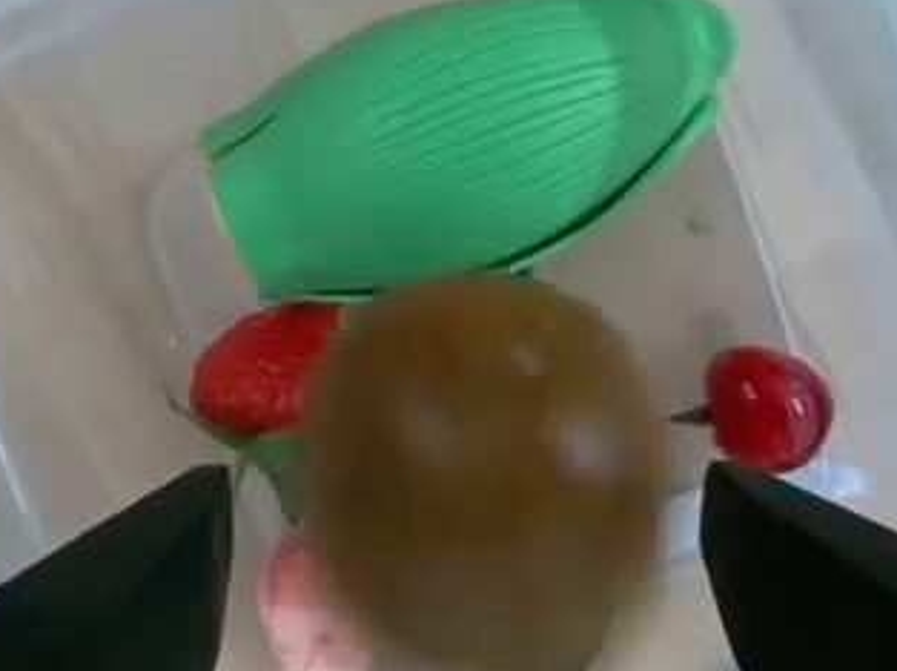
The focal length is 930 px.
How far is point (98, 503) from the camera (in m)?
0.213
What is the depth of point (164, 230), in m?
0.200
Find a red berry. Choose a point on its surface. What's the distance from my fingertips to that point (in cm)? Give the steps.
Where the fingertips would meet: pixel (481, 500), depth ≈ 10.9 cm
Red berry: pixel (763, 388), depth ≈ 17.1 cm
Forward = object depth − fingertip depth = 17.1 − 10.9 = 6.2 cm
Right of the fingertips ≈ 5.8 cm
Down from the fingertips ≈ -1.0 cm
Straight-line distance = √(forward² + right² + down²) = √(6.2² + 5.8² + (-1.0)²) = 8.5 cm
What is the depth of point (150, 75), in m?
0.195
